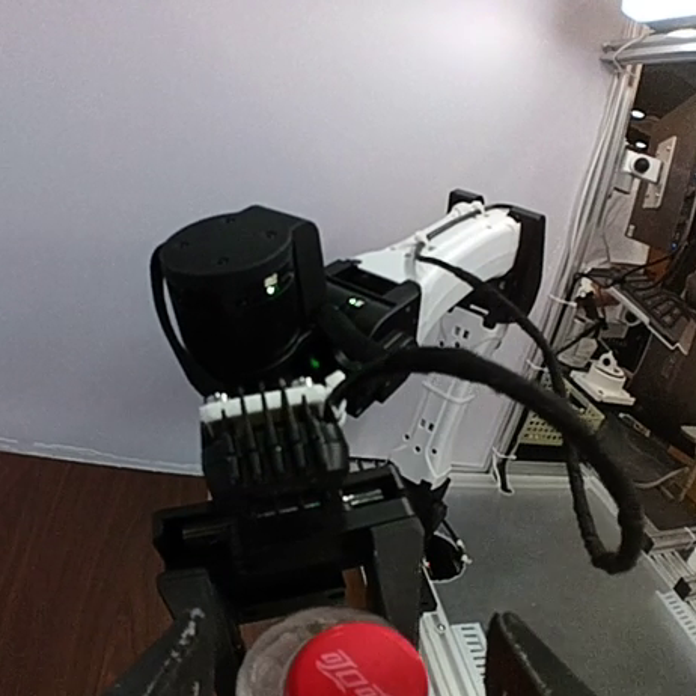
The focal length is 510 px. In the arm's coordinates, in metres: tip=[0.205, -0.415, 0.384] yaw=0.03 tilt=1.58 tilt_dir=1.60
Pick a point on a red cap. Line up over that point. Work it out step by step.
Red cap: pixel (356, 674)
Going straight down, the gripper lands at: (349, 641)
Gap right in the picture ≈ 0.002 m
Gap up in the picture ≈ -0.006 m
Picture right, in the arm's axes = (cos(yaw), sin(yaw)) = (cos(0.03), sin(0.03)) = (1.000, 0.030)
Picture up, in the arm's axes = (-sin(yaw), cos(yaw)) = (-0.030, 1.000)
Move = gap right × picture right + gap up × picture up = 0.002 × (1.000, 0.030) + (-0.006) × (-0.030, 1.000) = (0.002, -0.006) m
Goal = tip + move = (0.205, -0.415) + (0.002, -0.006) = (0.207, -0.421) m
Distance to move = √(0.002² + (-0.006)²) = 0.006 m
Lined up already (within 0.02 m)? 0.006 < 0.02, so yes
